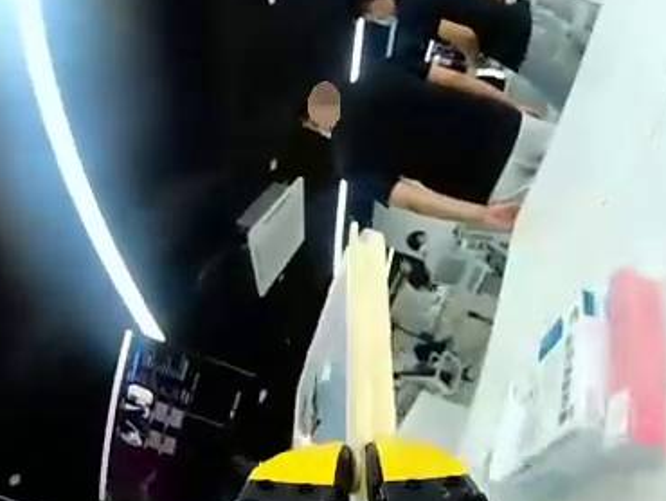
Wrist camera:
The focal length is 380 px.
The point at <663, 181> lies at roughly 23.5 cm from the camera.
The distance from the camera to the point at <621, 54> is 38.7 cm.
Relative to the camera, the point at <265, 211> sits at a depth of 324.7 cm.
Of the two, the point at <650, 473> and the point at <328, 474>, the farther is the point at <650, 473>.
The point at <479, 447> is at a depth of 50.0 cm.
